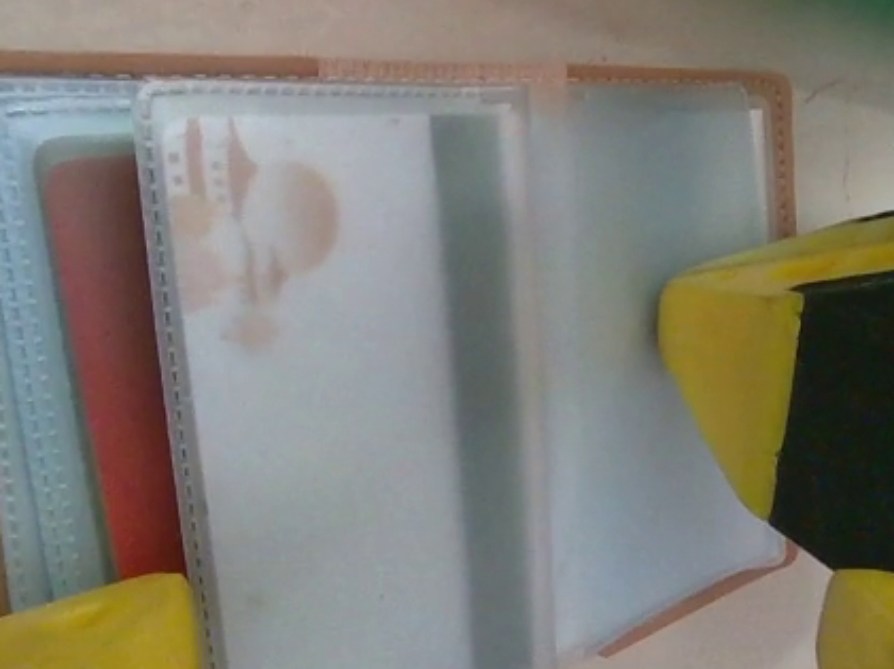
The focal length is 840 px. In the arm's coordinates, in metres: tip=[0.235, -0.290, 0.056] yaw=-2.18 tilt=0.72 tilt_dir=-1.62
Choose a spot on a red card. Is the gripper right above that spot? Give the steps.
Red card: at (113, 370)
Going straight down, the gripper lands at: (391, 544)
Offset right in the image ≈ -0.033 m
Offset up in the image ≈ 0.028 m
Image right, in the arm's axes = (cos(yaw), sin(yaw)) = (cos(-2.18), sin(-2.18)) = (-0.572, -0.820)
Image up, in the arm's axes = (-sin(yaw), cos(yaw)) = (0.820, -0.572)
Move = offset right · image right + offset up · image up = -0.033 · (-0.572, -0.820) + 0.028 · (0.820, -0.572) = (0.042, 0.011) m
New position = tip + move = (0.235, -0.290) + (0.042, 0.011) = (0.277, -0.279) m
Length of the move = √(0.042² + 0.011²) = 0.043 m
Lined up (within 0.02 m)? 0.043 ≥ 0.02, so no
